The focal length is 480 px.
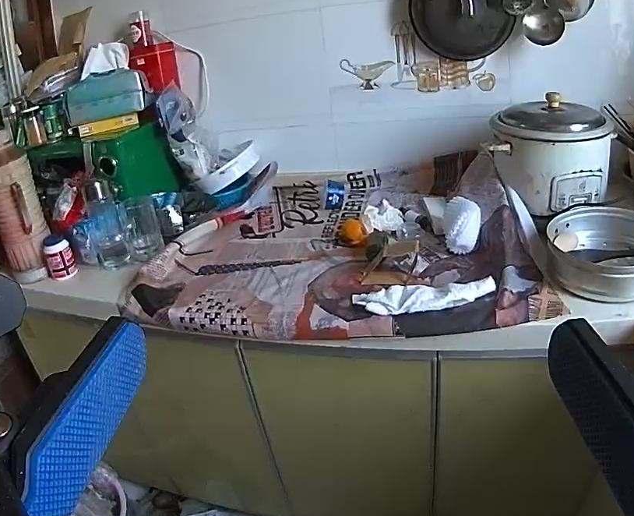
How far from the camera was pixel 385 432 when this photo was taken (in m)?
0.84

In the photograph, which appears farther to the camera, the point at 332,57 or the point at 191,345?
the point at 332,57

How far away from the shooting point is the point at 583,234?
0.78m

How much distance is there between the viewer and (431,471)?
86.9 cm

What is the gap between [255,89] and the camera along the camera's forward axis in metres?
1.15

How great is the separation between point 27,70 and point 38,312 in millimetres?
788

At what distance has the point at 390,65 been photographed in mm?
1037

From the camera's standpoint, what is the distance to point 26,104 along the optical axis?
104.2cm

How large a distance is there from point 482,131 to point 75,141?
3.187 feet

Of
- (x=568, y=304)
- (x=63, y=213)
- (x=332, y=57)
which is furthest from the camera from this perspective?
(x=332, y=57)

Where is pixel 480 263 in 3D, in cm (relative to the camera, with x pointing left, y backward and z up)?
(-28.0, -79.4, -1.5)

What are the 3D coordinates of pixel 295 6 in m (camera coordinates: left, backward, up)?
(0.056, -1.021, 0.587)

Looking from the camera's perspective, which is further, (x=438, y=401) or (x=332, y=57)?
(x=332, y=57)

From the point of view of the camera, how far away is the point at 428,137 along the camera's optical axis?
1.10 meters

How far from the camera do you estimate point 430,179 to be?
1.12 m

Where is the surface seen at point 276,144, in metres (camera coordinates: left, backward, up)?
(0.106, -1.204, 0.288)

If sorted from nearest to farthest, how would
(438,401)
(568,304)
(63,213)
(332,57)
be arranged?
(568,304)
(438,401)
(63,213)
(332,57)

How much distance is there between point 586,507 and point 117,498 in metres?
1.14

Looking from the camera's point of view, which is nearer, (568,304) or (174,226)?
(568,304)

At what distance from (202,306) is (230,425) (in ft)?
1.00

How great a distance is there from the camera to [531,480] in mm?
826

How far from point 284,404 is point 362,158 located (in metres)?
0.62

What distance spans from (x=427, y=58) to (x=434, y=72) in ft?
0.12
